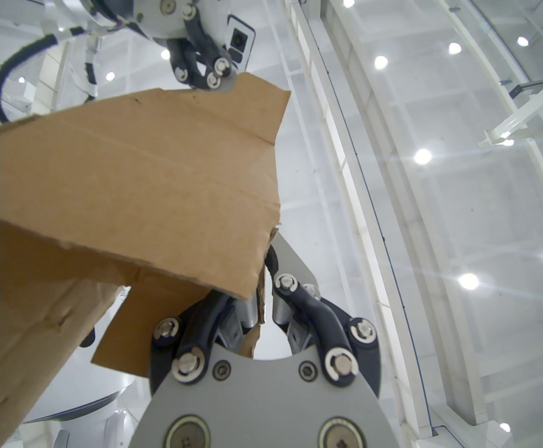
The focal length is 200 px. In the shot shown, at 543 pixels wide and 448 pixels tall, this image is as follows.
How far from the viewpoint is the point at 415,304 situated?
4292mm

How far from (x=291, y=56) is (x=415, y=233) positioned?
605.1cm

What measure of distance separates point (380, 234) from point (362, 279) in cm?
133.6

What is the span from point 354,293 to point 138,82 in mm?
8747

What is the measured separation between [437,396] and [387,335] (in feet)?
5.902

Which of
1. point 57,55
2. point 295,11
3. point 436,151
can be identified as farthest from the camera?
point 57,55

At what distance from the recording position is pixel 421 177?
13.731 ft

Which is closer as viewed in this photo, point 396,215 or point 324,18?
point 396,215

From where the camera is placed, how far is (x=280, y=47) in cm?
590.4

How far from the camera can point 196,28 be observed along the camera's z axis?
109mm

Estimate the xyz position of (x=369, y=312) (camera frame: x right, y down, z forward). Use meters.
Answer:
(2.573, 2.017, 4.880)

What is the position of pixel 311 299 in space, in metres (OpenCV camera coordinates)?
(0.019, 0.028, 0.083)

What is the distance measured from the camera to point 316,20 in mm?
5450

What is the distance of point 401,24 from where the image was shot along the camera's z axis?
402.3 centimetres

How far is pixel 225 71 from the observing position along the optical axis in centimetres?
12.5

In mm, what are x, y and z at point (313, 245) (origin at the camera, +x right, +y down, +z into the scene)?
(1350, 417, 5557)

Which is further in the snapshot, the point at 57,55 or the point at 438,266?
the point at 57,55

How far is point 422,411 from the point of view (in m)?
3.893

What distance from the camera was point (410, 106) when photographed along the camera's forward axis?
4145 mm

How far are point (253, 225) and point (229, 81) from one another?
0.365ft

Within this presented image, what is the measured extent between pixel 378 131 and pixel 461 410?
652.1cm

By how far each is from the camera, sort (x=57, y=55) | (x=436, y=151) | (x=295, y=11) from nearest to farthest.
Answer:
(x=436, y=151), (x=295, y=11), (x=57, y=55)
